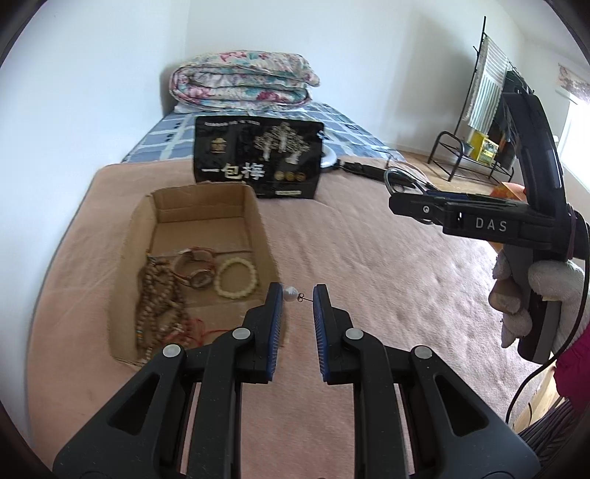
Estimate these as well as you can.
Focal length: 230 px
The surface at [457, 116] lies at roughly 1.743 m from the camera.
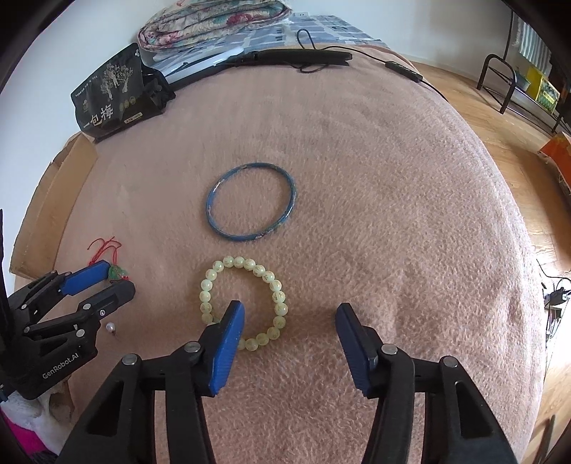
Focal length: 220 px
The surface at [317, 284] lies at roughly 0.132 m from the camera.
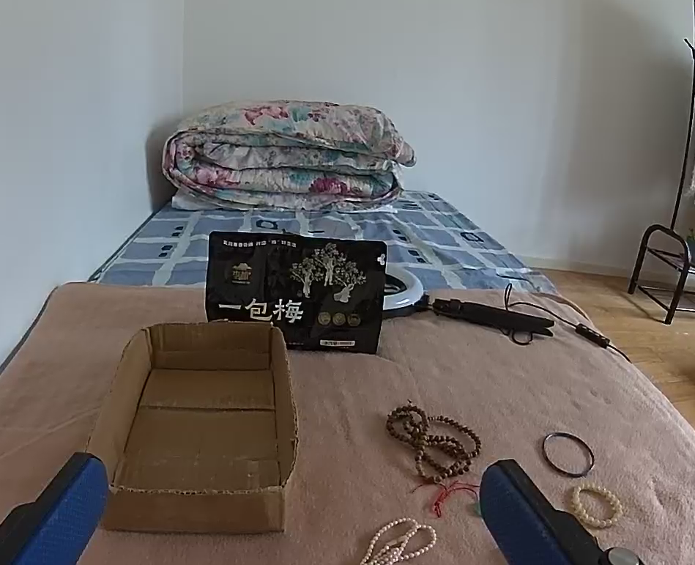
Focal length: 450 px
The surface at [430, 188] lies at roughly 1.886 m from the camera.
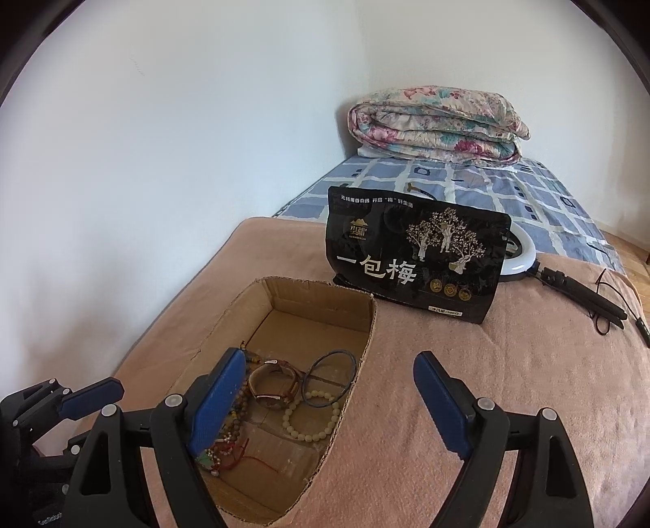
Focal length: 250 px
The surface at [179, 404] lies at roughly 0.067 m from the camera.
